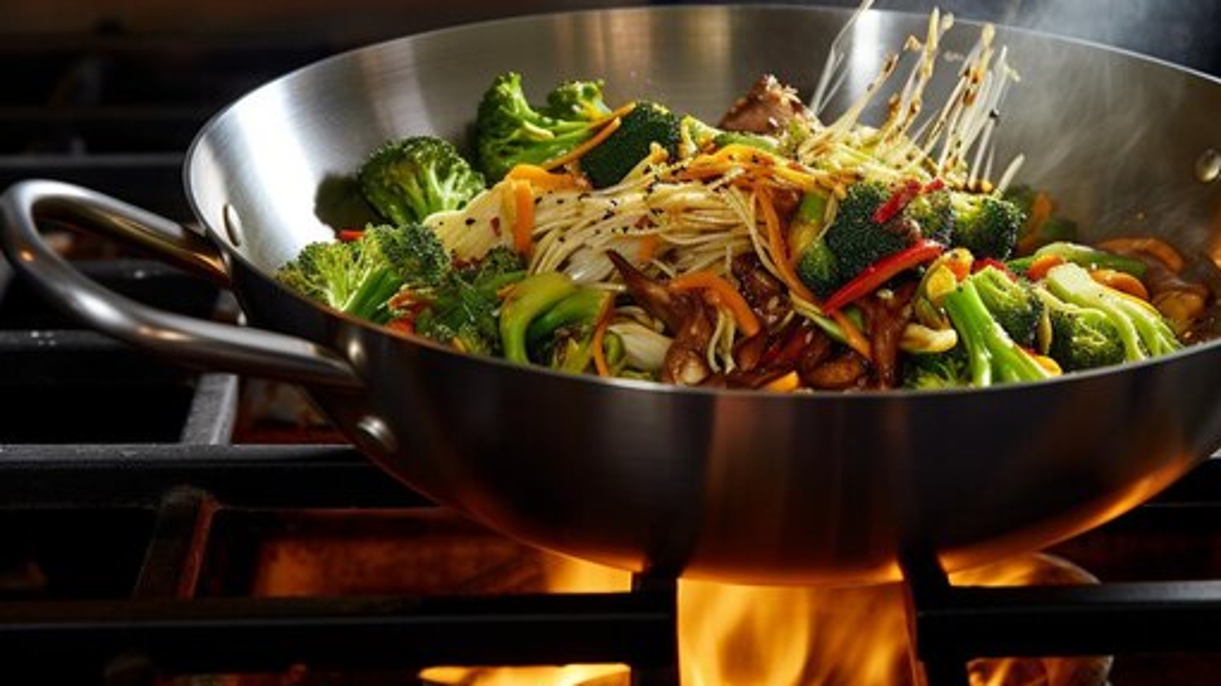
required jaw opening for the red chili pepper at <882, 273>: 0.7 centimeters.
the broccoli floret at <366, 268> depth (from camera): 82.2 centimeters.
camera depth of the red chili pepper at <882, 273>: 78.2 centimeters.
